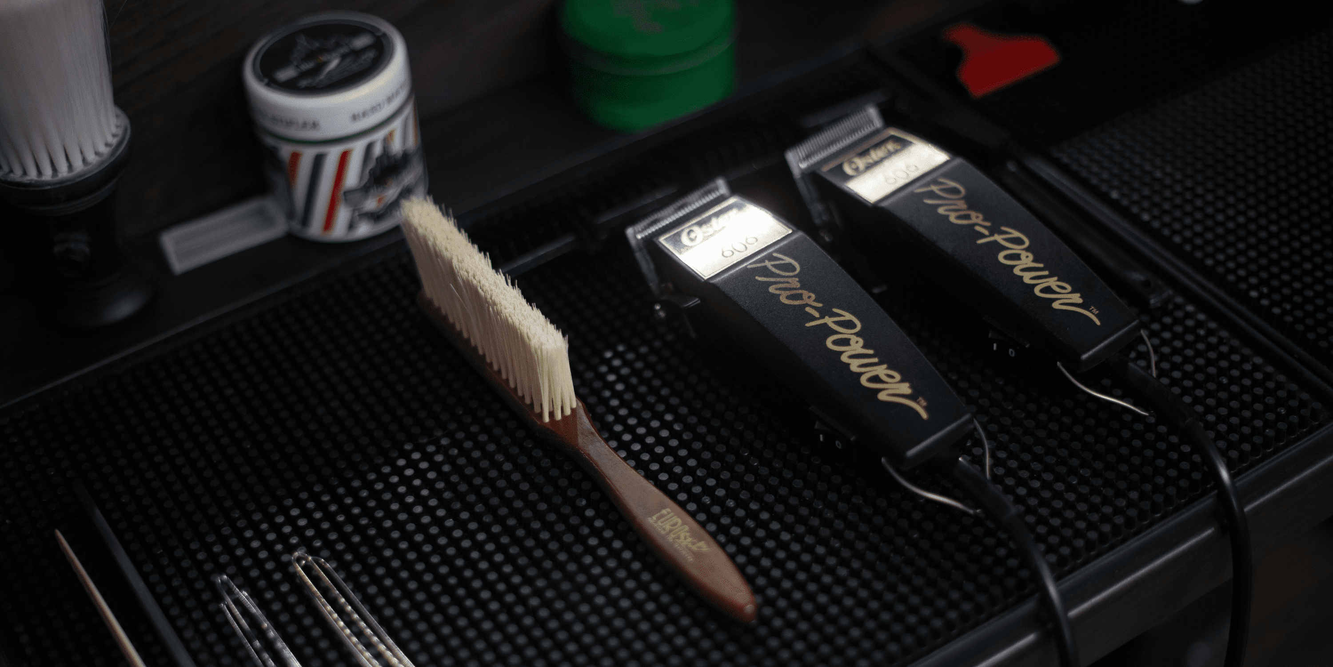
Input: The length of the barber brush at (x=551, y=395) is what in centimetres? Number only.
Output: 21
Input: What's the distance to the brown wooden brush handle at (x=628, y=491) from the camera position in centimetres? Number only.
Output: 54
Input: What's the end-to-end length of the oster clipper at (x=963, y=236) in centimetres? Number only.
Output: 16
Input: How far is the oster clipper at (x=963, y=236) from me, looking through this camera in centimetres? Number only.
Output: 59
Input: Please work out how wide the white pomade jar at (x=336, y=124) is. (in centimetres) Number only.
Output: 7
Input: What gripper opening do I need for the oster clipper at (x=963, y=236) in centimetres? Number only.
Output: 5
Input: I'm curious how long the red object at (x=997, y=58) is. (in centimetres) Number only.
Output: 6
